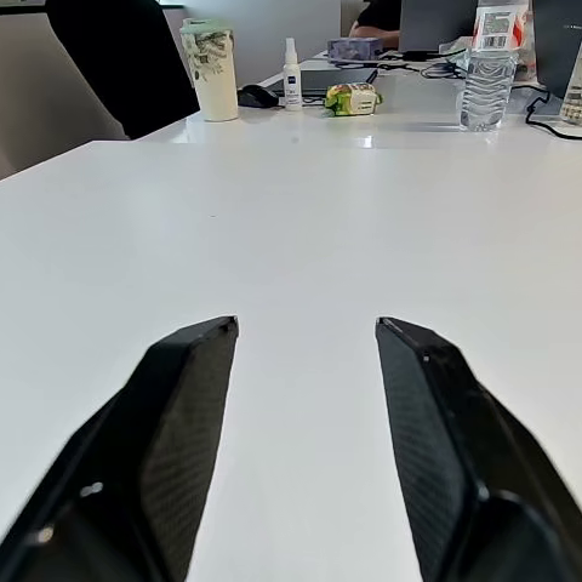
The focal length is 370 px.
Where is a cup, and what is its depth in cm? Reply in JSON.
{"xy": [209, 70], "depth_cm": 65.6}
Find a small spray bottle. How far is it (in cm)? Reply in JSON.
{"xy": [292, 73], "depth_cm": 73.8}
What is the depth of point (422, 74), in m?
1.001
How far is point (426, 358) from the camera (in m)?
0.070
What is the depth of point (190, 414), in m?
0.068
